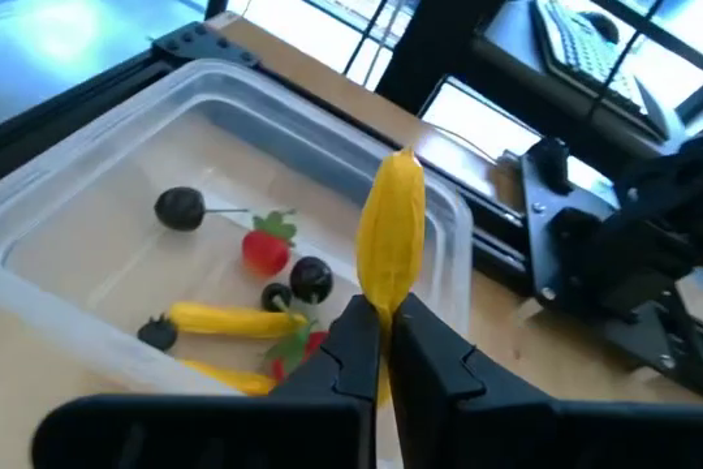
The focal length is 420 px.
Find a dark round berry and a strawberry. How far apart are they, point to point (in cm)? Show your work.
Dark round berry: pixel (179, 206), depth ~ 22.6 cm
Strawberry: pixel (266, 242), depth ~ 23.3 cm
Offset across the image ~ 5.0 cm
Depth offset = 23.3 - 22.6 = 0.7 cm
Total distance = sqrt(offset across the image**2 + depth offset**2) = sqrt(5.0**2 + 0.7**2) = 5.0 cm
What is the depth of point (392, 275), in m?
0.093
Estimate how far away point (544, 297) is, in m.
0.292
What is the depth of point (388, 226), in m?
0.092
